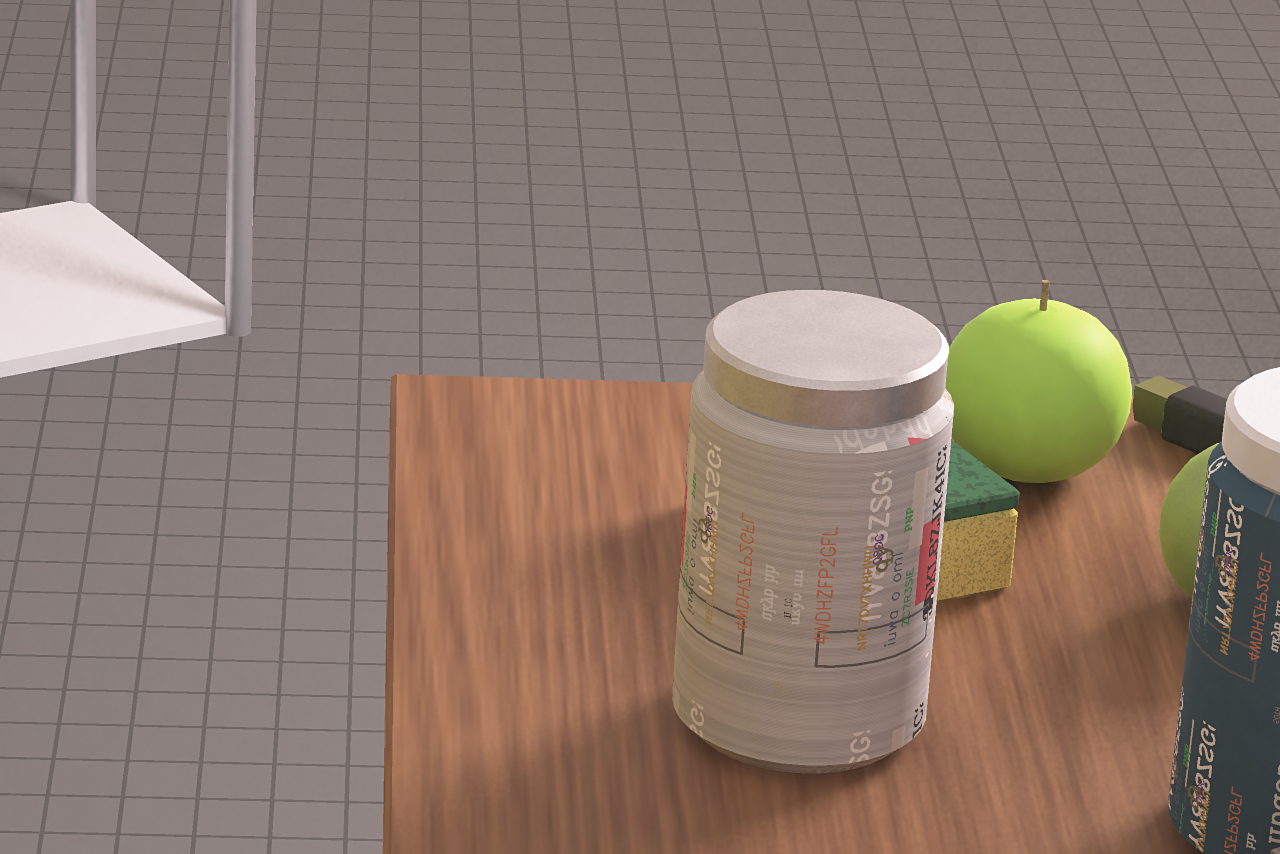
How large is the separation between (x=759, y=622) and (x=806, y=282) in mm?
2015

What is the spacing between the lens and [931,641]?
4.173 feet

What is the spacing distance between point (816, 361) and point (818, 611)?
0.236 ft

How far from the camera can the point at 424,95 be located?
140.52 inches

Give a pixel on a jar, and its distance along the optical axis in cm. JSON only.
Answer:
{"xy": [812, 530], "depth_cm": 122.5}

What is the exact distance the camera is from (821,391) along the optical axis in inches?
47.66

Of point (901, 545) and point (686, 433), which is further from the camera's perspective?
point (686, 433)

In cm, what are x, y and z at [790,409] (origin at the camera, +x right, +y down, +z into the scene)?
(4.2, -0.5, 121.5)

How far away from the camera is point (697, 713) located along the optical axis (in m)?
1.268

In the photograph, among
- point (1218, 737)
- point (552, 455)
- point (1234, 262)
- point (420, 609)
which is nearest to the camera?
point (1218, 737)

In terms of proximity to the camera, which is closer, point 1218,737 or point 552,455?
point 1218,737

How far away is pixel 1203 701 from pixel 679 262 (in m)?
2.074

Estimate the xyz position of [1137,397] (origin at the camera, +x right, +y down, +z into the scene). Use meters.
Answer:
(0.171, -0.010, 1.495)

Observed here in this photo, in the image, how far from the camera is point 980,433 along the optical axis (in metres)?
1.430

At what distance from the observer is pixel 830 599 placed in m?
1.234

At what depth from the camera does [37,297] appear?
3115mm

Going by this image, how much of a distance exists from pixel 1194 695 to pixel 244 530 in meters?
1.653

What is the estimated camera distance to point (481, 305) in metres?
3.175
